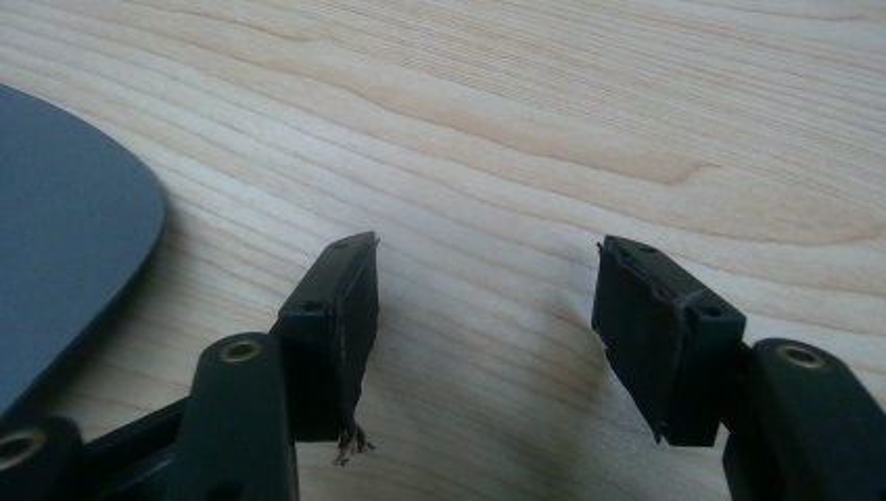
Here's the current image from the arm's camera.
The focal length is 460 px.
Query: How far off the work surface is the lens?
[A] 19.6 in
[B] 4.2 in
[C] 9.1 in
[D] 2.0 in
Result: [B] 4.2 in
